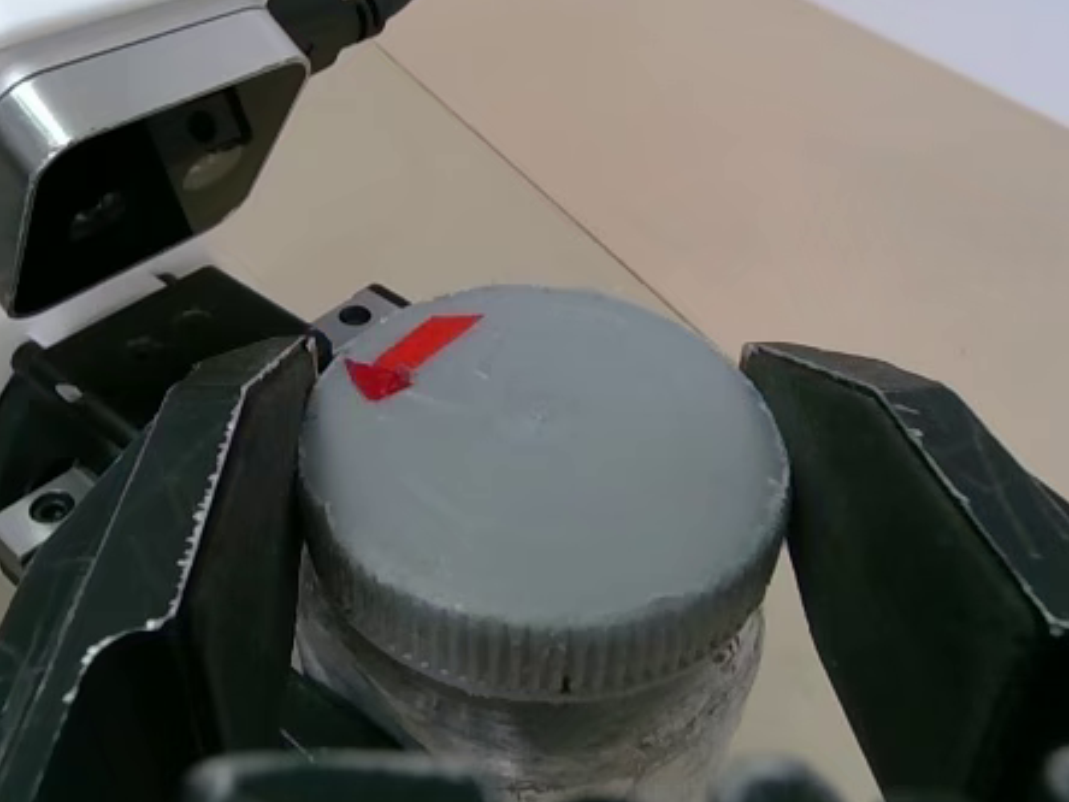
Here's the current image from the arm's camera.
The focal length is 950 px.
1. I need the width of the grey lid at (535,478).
4cm
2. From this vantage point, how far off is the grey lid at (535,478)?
9cm
